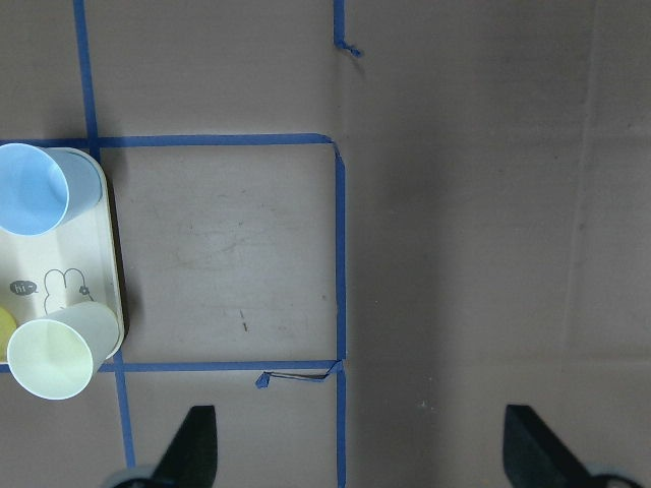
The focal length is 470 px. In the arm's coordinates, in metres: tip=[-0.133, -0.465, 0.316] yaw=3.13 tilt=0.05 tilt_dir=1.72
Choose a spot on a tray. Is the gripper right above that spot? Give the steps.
Tray: pixel (62, 268)
Spot straight below the gripper: (339, 250)
Gap right in the image ≈ -0.286 m
Gap up in the image ≈ -0.013 m
Image right, in the arm's axes = (cos(yaw), sin(yaw)) = (cos(3.13), sin(3.13)) = (-1.000, 0.012)
Image up, in the arm's axes = (-sin(yaw), cos(yaw)) = (-0.012, -1.000)
Move = gap right × image right + gap up × image up = -0.286 × (-1.000, 0.012) + (-0.013) × (-0.012, -1.000) = (0.286, 0.010) m
New position = tip + move = (-0.133, -0.465) + (0.286, 0.010) = (0.153, -0.455) m
Length of the move = √(0.286² + 0.010²) = 0.286 m
Lined up (within 0.02 m)? 0.286 ≥ 0.02, so no
